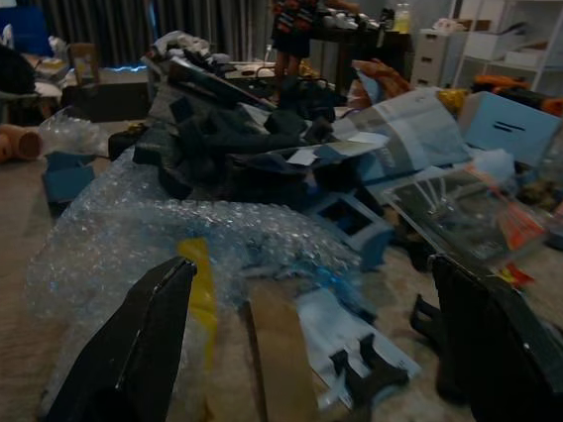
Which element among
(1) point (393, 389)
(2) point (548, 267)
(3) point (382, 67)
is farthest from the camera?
(3) point (382, 67)

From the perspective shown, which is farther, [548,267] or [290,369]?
[548,267]

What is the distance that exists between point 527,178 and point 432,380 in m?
0.306

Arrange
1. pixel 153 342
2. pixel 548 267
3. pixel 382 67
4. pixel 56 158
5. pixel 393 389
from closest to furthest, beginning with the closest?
1. pixel 153 342
2. pixel 393 389
3. pixel 548 267
4. pixel 56 158
5. pixel 382 67

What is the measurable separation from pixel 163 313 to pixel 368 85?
1.778ft

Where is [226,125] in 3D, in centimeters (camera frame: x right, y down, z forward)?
(-4.2, -6.7, 31.7)

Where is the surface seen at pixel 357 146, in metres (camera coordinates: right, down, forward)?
(0.072, -0.061, 0.384)

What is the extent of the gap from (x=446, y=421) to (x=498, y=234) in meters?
0.194

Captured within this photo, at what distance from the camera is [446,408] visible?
20.7 centimetres

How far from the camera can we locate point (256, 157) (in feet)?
1.020

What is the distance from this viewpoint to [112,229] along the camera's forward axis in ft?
0.741

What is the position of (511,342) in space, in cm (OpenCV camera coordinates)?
(4.1, 2.4, 7.2)

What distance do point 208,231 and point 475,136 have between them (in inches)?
16.06

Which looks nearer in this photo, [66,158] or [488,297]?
[488,297]

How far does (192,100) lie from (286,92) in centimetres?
16.0

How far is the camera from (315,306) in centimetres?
25.3

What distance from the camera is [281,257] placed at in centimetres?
25.0

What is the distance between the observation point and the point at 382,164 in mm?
444

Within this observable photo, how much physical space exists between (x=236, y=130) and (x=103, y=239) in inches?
5.53

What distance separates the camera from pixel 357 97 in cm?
63.9

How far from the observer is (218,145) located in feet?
1.015

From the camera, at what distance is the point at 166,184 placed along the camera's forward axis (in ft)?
0.933

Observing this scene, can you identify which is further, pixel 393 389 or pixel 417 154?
pixel 417 154
